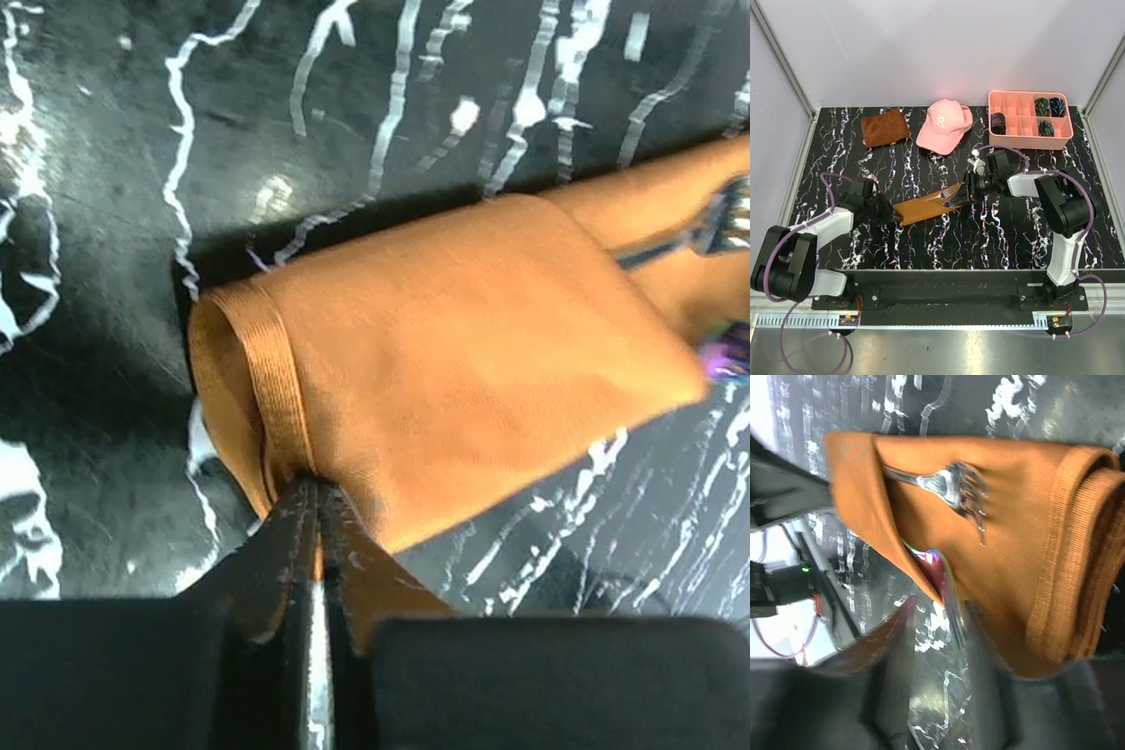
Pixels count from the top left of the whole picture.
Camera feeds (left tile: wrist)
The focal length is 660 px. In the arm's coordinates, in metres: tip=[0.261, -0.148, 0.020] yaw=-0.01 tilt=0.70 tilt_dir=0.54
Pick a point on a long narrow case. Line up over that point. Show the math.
Long narrow case: pixel (455, 365)
Where the gripper would land: (286, 467)
Offset right in the picture ~ 0.031 m
Offset up in the picture ~ 0.027 m
Picture right, in the arm's axes = (cos(yaw), sin(yaw)) = (cos(-0.01), sin(-0.01)) = (1.000, -0.010)
Picture up, in the arm's axes = (-sin(yaw), cos(yaw)) = (0.010, 1.000)
Move = offset right * picture right + offset up * picture up = 0.031 * (1.000, -0.010) + 0.027 * (0.010, 1.000) = (0.031, 0.027) m
Target = tip + move = (0.261, -0.148) + (0.031, 0.027) = (0.292, -0.121) m
Length of the move = sqrt(0.031**2 + 0.027**2) = 0.041 m
Lined up to begin with (within 0.02 m)? 0.041 >= 0.02, so no
